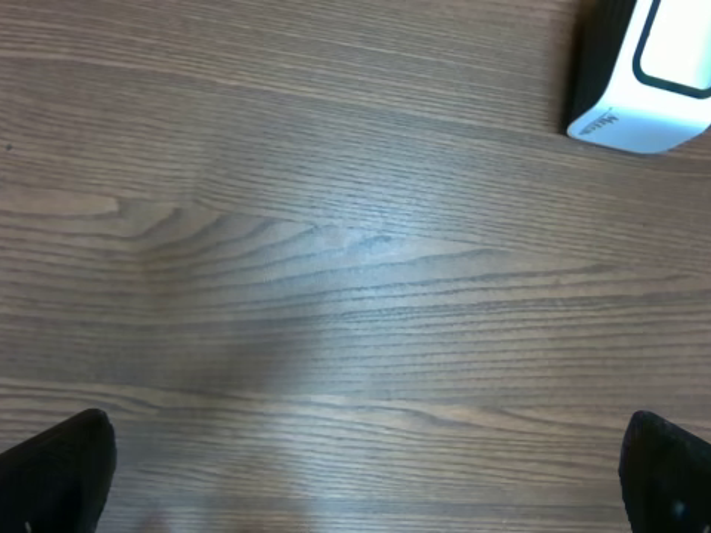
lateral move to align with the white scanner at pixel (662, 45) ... right 200 mm
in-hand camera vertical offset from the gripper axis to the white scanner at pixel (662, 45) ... up 66 mm
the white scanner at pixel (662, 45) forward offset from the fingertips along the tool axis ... 279 mm
